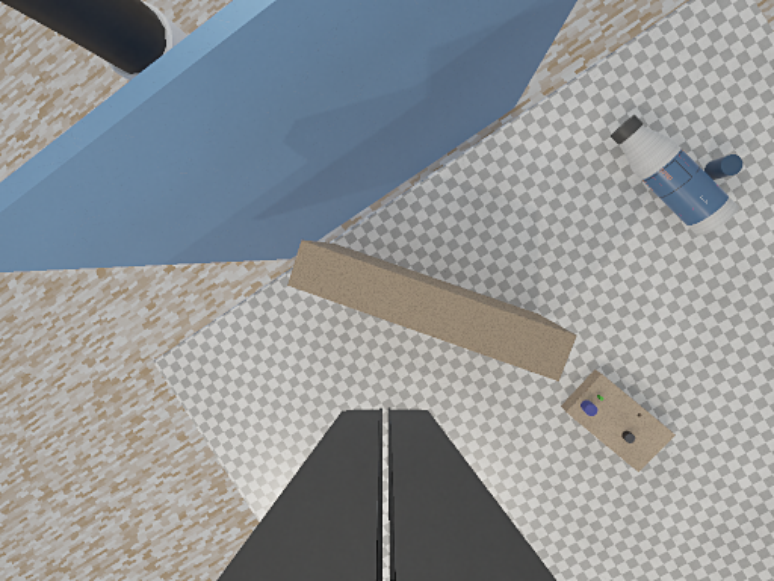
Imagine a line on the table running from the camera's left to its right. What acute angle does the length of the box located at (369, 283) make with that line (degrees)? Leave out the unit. 19
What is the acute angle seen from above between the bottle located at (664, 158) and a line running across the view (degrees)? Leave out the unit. 45
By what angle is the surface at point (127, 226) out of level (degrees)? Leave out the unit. 90
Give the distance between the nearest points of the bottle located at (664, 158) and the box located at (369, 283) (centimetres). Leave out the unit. 17.8
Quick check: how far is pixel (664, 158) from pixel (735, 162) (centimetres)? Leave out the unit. 8.1
